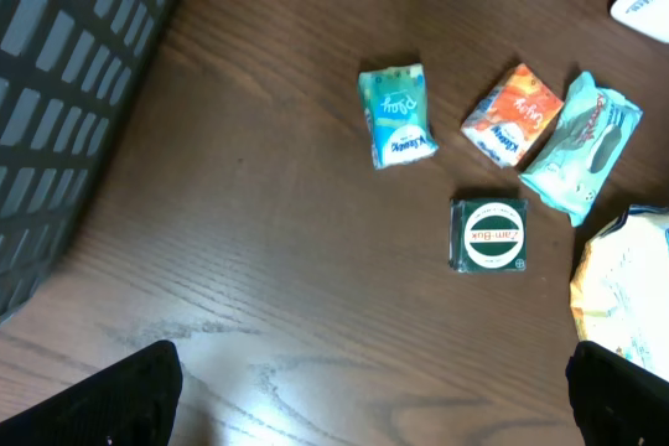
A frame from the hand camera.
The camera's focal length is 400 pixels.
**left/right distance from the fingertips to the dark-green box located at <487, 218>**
Should be 9.8 centimeters to the right.

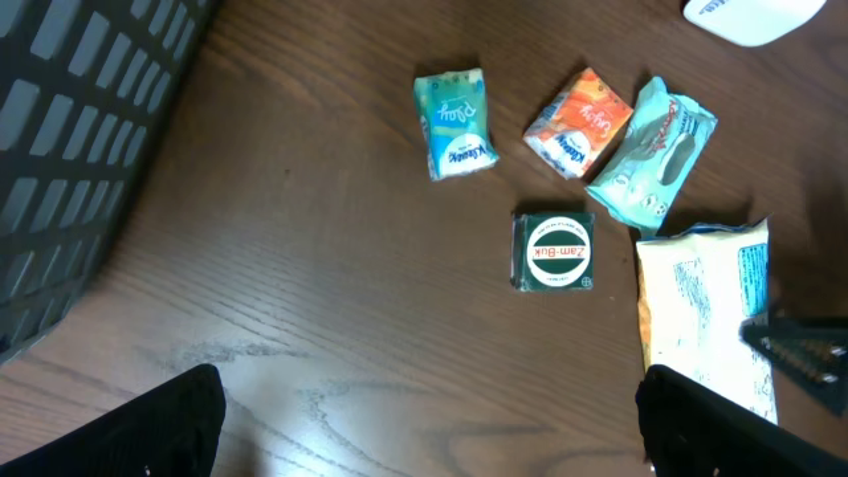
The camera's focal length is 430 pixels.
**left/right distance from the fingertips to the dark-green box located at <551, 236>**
Should be 9.8 centimeters to the right.

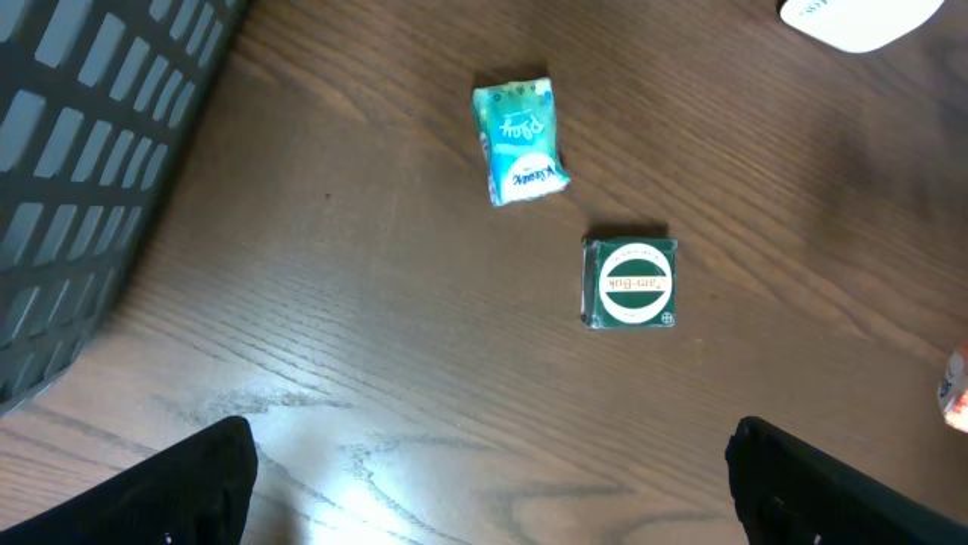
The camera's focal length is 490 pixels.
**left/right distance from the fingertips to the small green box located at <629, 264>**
Should be 10.0 centimeters to the right.

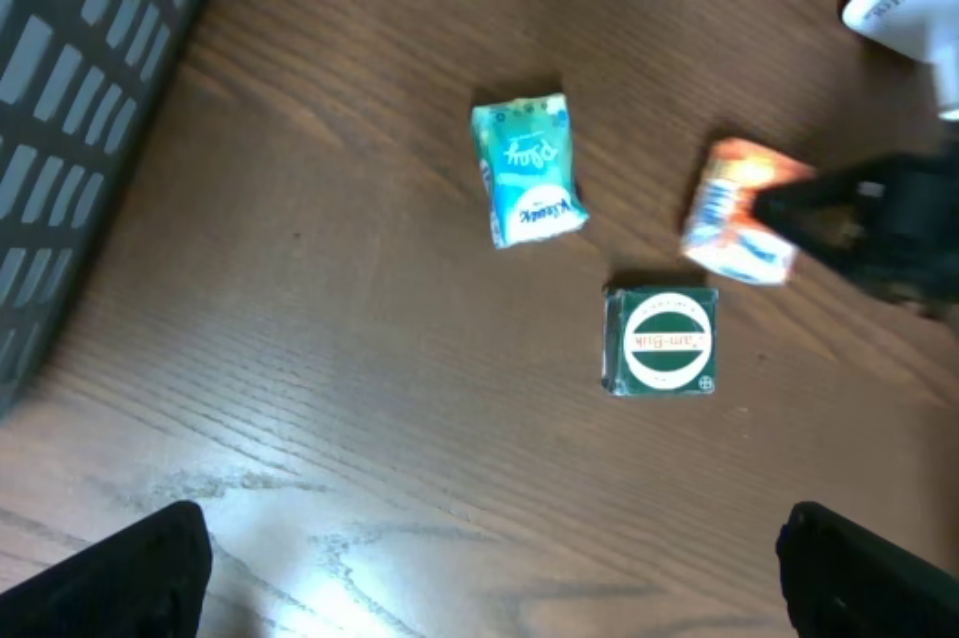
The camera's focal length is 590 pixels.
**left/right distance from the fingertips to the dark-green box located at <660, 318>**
Should be 9.8 centimeters to the right.

